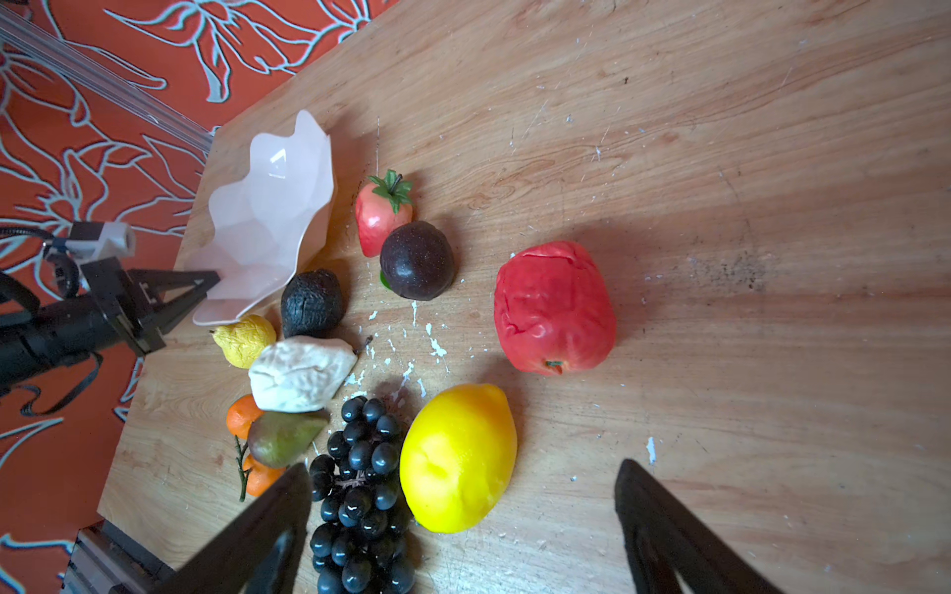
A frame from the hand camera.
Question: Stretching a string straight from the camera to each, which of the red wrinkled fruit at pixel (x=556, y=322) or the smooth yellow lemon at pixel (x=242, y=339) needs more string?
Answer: The smooth yellow lemon.

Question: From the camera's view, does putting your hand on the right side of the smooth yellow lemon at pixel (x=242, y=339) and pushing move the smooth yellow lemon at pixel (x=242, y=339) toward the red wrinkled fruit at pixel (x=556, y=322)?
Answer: No.

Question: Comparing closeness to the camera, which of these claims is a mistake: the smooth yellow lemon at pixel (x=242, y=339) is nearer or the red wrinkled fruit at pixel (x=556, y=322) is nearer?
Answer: The smooth yellow lemon is nearer.

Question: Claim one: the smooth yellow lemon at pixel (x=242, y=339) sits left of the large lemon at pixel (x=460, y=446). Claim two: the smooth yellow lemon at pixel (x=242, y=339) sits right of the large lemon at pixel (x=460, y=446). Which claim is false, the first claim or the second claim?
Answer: The second claim.

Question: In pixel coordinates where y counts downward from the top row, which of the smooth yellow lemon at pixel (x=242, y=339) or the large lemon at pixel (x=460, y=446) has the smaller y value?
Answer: The smooth yellow lemon.

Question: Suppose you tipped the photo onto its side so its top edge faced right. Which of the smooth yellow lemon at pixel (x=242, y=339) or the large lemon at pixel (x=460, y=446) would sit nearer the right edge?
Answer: The smooth yellow lemon.

